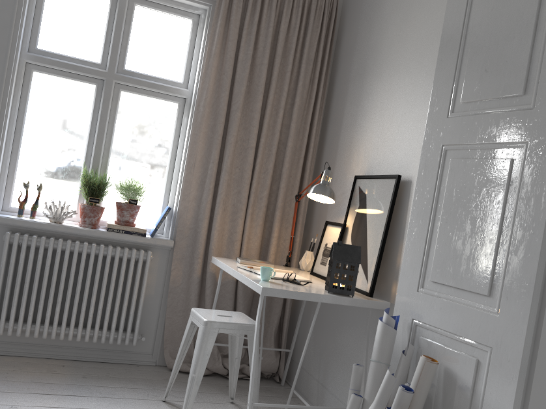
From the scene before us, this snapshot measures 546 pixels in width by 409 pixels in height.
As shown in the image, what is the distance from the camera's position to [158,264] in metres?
3.74

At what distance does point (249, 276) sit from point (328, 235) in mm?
719

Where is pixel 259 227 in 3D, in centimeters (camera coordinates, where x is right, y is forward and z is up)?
(-9, 379, -15)

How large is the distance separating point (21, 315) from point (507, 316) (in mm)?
2701

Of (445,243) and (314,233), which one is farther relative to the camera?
(314,233)

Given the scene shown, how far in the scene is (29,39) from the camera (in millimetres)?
3545

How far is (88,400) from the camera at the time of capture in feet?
9.65

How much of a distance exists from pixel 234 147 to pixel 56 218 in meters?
1.16

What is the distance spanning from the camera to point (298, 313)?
12.7 feet

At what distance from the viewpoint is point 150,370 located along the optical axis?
11.9 feet

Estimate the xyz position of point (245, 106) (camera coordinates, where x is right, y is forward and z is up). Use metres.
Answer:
(-0.18, 3.78, 0.64)

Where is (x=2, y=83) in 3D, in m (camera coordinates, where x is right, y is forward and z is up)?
(-1.56, 3.41, 0.70)

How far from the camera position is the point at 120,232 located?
141 inches

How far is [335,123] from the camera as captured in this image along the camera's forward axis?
381cm

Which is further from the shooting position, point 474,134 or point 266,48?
point 266,48

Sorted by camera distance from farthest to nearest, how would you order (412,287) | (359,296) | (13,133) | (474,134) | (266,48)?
(266,48) → (13,133) → (359,296) → (412,287) → (474,134)

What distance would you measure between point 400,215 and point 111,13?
2.24 m

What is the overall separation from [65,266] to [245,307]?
44.5 inches

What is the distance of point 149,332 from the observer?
374 centimetres

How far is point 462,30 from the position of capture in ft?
7.69

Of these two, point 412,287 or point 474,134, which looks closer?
point 474,134

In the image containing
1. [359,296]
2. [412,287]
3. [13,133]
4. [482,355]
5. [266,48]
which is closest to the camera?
[482,355]

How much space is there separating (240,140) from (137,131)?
2.20 feet
